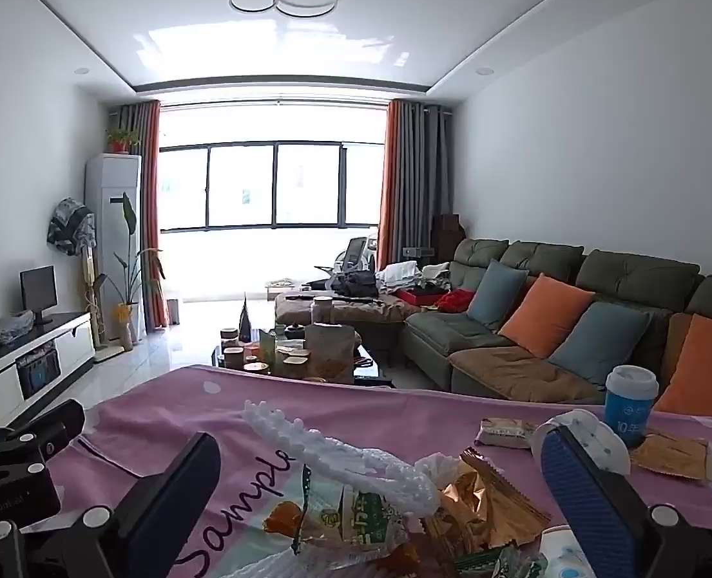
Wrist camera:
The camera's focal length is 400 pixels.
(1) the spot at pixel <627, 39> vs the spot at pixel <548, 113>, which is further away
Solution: The spot at pixel <548, 113>, it's more distant.
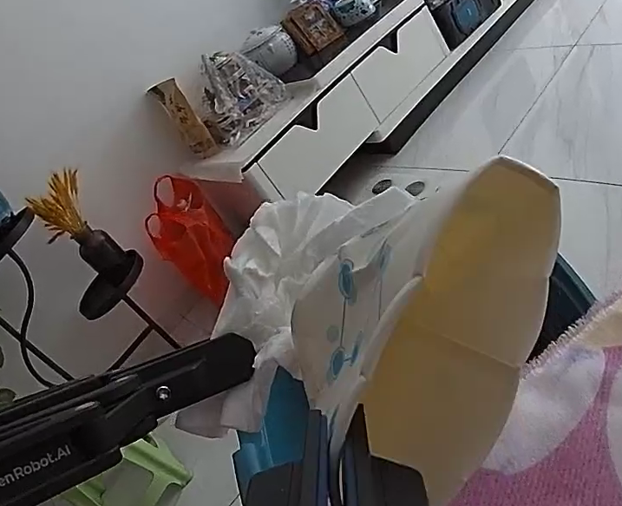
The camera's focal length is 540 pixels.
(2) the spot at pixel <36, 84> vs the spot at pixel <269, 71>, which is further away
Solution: The spot at pixel <269, 71>, it's more distant.
